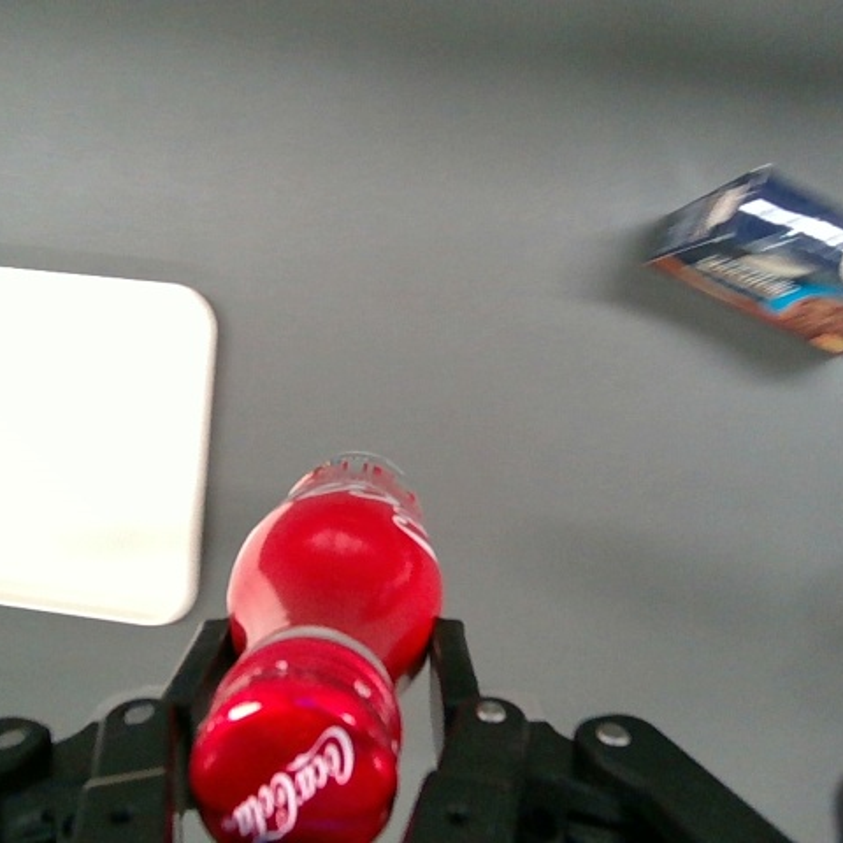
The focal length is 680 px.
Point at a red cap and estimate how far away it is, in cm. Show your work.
Position in the image: (294, 759)
Edge pixels: (197, 734), (399, 734)
Apparent span = 399 - 197 = 202 px
Physical span: about 3.0 cm
Depth = focal length * physical span / apparent span = 680 * 3.0 / 202 = 10.1 cm
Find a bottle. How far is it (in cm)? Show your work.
Position in the image: (332, 601)
Edge pixels: (232, 634), (414, 675)
Apparent span = sqrt((414 - 232)^2 + (675 - 634)^2) = 187 px
Physical span: about 3.9 cm
Depth = focal length * physical span / apparent span = 680 * 3.9 / 187 = 14.2 cm
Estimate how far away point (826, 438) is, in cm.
49.4
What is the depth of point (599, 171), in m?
0.48
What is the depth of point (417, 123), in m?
0.49
